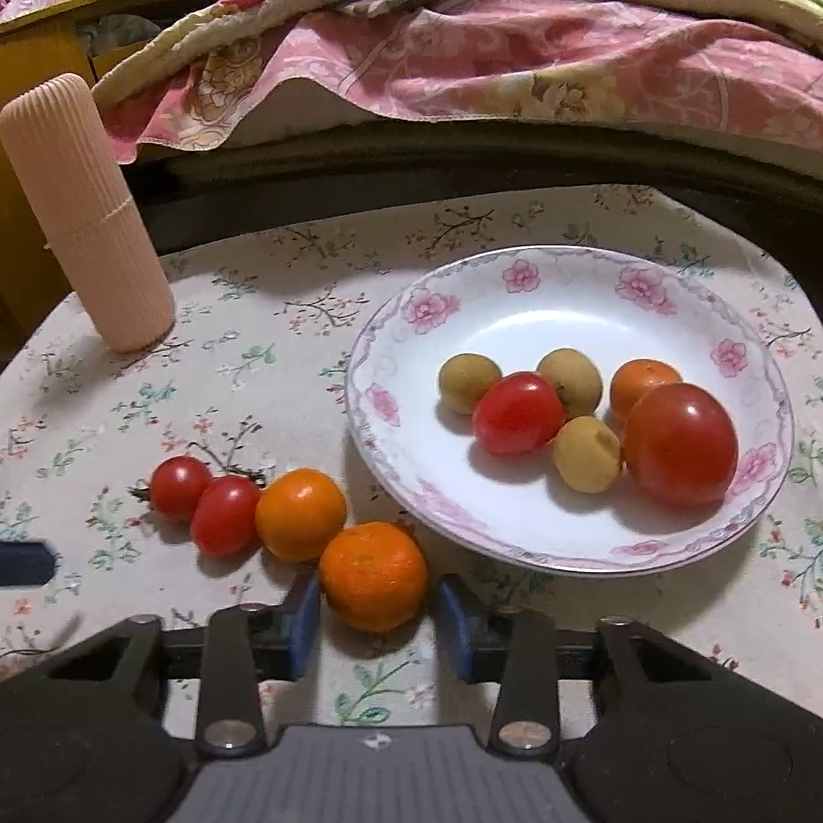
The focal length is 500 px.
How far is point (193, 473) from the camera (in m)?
0.204
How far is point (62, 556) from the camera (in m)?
0.214
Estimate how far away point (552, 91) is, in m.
0.214
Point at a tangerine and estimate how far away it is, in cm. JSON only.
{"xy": [373, 576], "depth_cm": 15.4}
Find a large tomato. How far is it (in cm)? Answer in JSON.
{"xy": [680, 444], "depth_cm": 14.2}
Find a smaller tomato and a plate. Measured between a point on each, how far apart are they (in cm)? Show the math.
Smaller tomato: at (517, 411), depth ≈ 17.9 cm
Plate: at (546, 560), depth ≈ 13.7 cm
Offset in the image plane ≈ 4.7 cm
Depth offset = 17.9 − 13.7 = 4.2 cm
Straight-line distance = √(offset in the image plane² + depth offset²) = √(4.7² + 4.2²) = 6.3 cm
